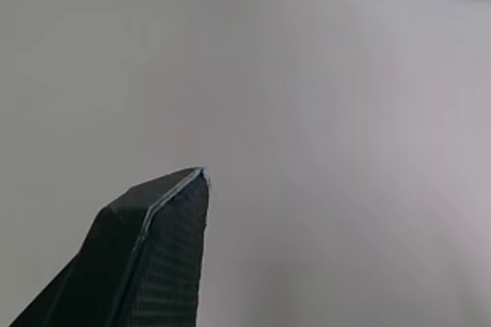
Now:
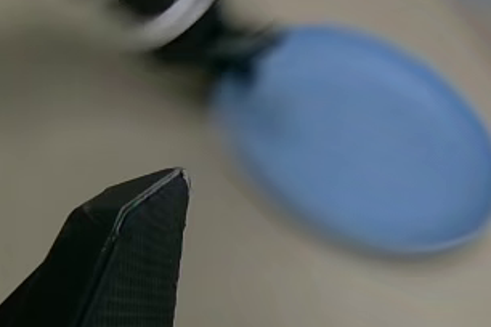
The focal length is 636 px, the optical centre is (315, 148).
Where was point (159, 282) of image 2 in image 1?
on the gripper
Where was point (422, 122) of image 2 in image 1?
out of view
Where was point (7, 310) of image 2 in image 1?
on the gripper
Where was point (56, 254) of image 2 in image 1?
on the gripper
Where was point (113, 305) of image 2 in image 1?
on the gripper
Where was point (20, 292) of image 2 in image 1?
on the gripper
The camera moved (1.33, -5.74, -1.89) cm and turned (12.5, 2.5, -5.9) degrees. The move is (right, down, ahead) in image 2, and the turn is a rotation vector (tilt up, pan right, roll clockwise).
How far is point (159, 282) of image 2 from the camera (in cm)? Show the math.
Match in image 1: it moves with the camera, so can't triangulate
Estimated depth: about 8.6 cm
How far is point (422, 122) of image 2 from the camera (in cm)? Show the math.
Match in image 1: out of view, so can't triangulate
Estimated depth: about 47.2 cm
